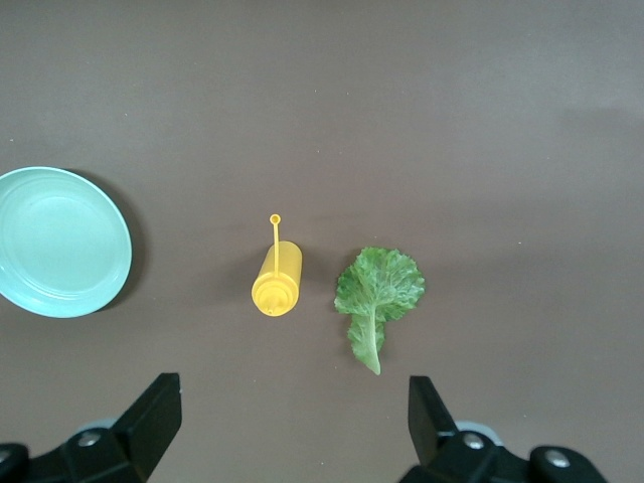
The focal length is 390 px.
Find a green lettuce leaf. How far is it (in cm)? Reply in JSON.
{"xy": [380, 286], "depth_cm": 52.7}
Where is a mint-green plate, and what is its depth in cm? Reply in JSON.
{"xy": [65, 246], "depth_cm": 51.4}
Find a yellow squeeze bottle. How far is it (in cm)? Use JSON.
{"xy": [276, 287], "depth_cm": 38.3}
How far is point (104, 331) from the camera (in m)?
0.55
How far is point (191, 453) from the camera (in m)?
0.60
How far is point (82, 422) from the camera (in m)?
0.58
